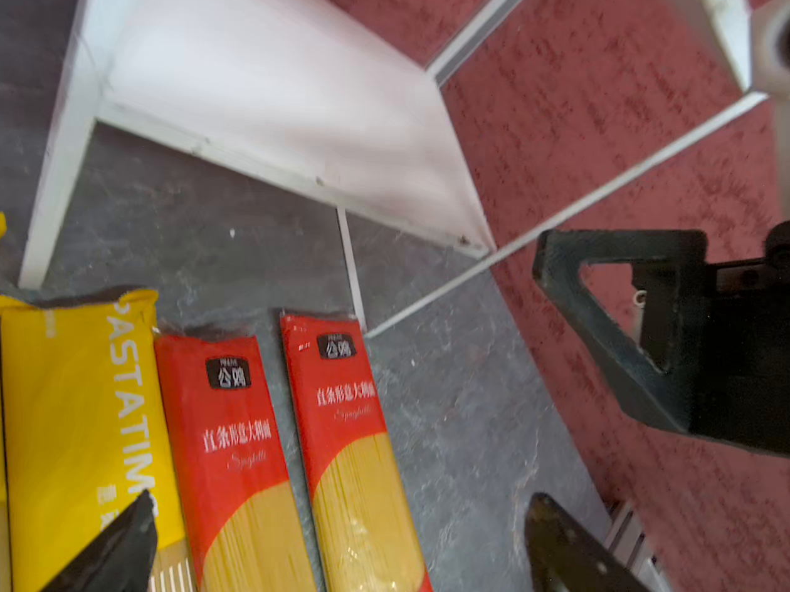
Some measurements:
**Question:** Find the left/right offset of the slanted package at column 88, row 436 relative to the tips of the gripper. (Unit: centimetres)
**Answer:** left: 13.9

**Question:** Along the direction of approach, how far does the slanted package at column 88, row 436 lie ahead of the tips (centimetres)? Number only.
**Answer:** 10.9

